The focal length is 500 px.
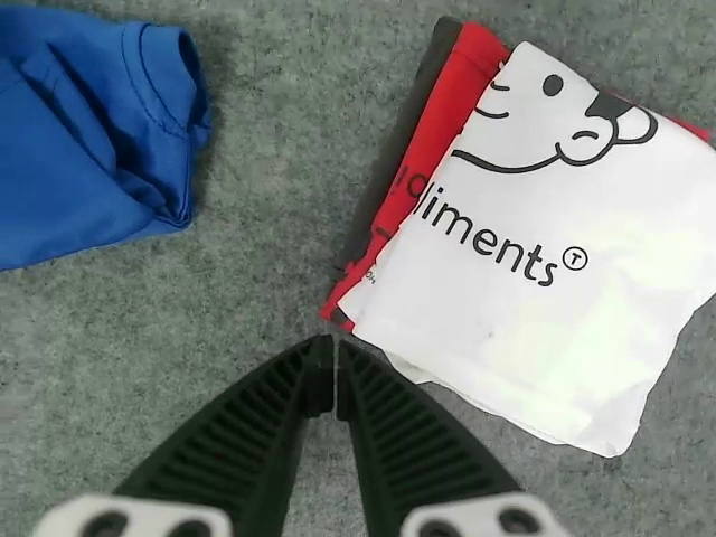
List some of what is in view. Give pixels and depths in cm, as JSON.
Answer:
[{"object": "red shirt", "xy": [441, 122], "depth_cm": 25.4}, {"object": "white shirt", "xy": [536, 281], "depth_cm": 24.5}]

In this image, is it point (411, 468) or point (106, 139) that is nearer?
point (411, 468)

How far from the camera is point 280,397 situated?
0.107m

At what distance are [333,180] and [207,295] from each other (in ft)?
0.303

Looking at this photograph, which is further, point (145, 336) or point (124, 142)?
point (145, 336)

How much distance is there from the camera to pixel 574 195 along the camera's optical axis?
245 millimetres

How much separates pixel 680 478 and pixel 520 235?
22.4cm

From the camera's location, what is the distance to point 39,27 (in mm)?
217

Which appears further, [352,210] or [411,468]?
[352,210]

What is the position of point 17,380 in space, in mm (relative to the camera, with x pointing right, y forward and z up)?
(-180, 258, -57)

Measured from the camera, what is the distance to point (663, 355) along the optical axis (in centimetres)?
24.3

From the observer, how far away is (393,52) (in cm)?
27.7

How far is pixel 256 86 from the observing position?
26.5 centimetres

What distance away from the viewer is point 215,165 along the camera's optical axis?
26.5 cm

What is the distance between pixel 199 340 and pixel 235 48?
0.507 feet

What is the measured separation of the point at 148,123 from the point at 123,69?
23 mm

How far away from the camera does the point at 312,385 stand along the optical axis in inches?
4.74

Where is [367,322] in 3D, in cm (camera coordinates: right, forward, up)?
(-0.1, 23.6, -2.5)
